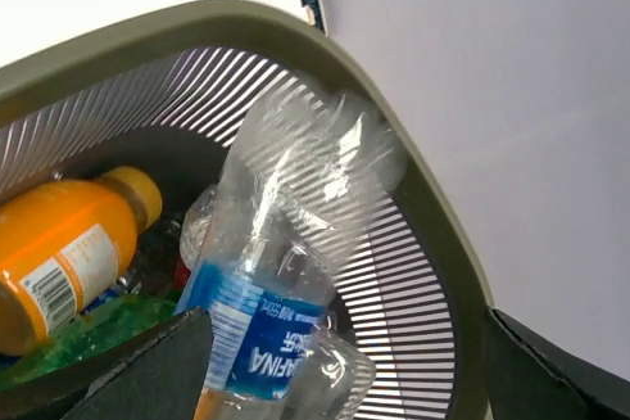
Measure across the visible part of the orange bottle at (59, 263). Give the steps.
True span ~ 5.8 cm
Opposite edges: (23, 195), (83, 307)
Apparent span = sqrt((83 - 23)**2 + (307 - 195)**2) = 127 px
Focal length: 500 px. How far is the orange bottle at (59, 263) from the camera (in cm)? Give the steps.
Depth = focal length * true span / apparent span = 500 * 5.8 / 127 = 22.8 cm
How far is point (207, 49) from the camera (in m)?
0.21
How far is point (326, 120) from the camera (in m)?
0.26
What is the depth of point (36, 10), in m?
0.43
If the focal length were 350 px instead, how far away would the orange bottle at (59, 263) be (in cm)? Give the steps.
Depth = focal length * true span / apparent span = 350 * 5.8 / 127 = 16.0 cm
